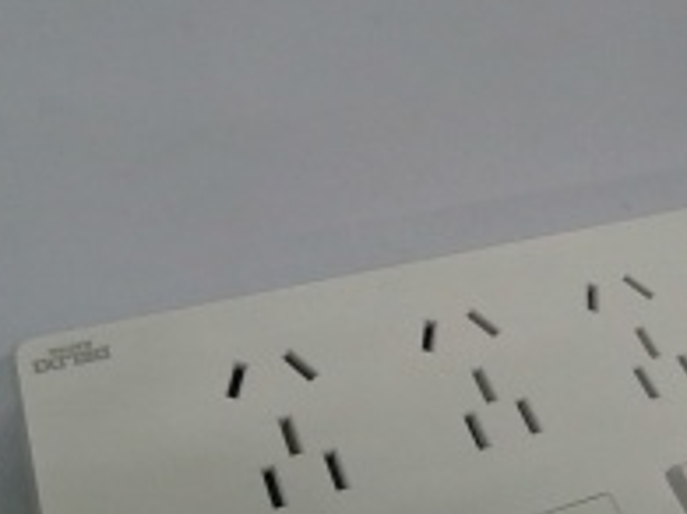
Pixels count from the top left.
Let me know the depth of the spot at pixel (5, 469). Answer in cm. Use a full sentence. Seen from the camera, the spot at pixel (5, 469) lies at a depth of 15.8 cm.
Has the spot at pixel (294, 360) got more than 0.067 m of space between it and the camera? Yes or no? yes
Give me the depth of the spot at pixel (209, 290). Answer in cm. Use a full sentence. The spot at pixel (209, 290) has a depth from the camera of 19.5 cm.
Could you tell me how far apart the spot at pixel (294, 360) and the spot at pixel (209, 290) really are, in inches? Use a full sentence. A straight line from the spot at pixel (294, 360) to the spot at pixel (209, 290) would be 1.8 in long.
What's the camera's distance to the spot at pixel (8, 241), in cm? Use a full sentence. From the viewpoint of this photo, the spot at pixel (8, 241) is 19.2 cm away.
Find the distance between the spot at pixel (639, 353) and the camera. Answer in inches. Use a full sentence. From where the picture was taken, the spot at pixel (639, 353) is about 7.0 in away.
